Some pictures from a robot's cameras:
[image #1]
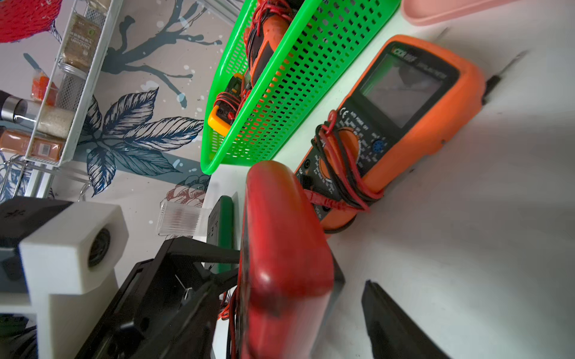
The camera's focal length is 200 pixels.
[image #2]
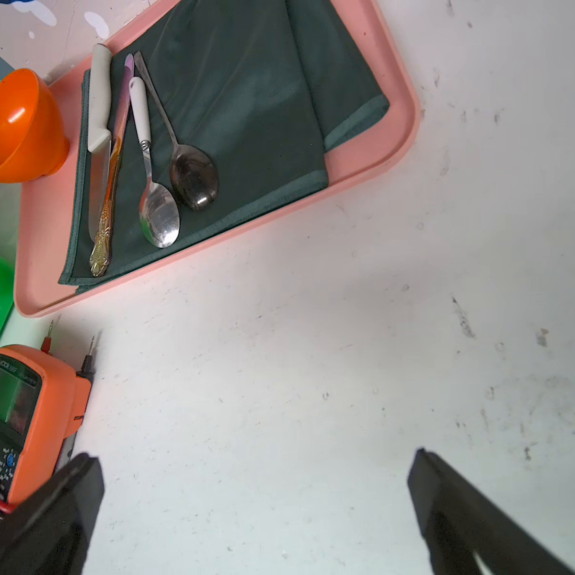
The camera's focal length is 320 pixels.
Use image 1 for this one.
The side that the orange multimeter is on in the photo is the right.
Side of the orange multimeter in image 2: left.
